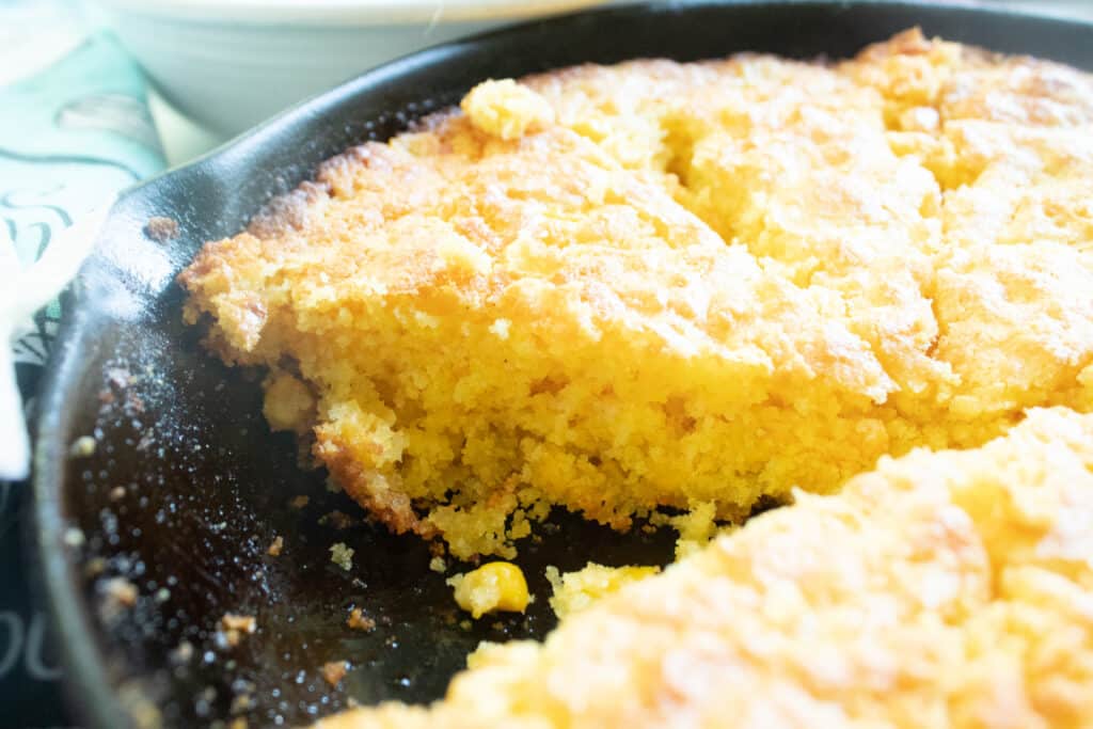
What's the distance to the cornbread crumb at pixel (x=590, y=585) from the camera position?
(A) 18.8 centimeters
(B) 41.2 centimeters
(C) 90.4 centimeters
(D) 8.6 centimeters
(A)
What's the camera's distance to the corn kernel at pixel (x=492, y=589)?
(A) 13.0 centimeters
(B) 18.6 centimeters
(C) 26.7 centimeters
(B)
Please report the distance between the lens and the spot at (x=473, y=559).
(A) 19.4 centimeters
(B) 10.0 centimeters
(A)
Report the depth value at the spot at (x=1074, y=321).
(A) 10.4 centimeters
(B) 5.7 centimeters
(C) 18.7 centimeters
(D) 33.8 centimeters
(C)
